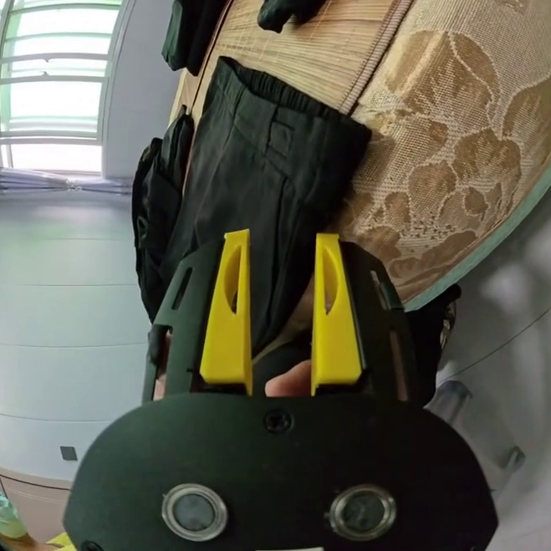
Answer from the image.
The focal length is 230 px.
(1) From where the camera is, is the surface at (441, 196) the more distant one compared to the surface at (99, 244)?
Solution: No.
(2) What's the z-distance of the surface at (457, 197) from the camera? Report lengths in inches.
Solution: 5.2
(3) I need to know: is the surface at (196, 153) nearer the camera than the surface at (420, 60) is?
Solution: No.
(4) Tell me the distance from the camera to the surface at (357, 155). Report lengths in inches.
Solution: 6.0
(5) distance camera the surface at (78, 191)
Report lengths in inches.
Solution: 76.7
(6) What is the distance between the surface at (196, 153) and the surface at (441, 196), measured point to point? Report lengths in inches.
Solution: 23.0
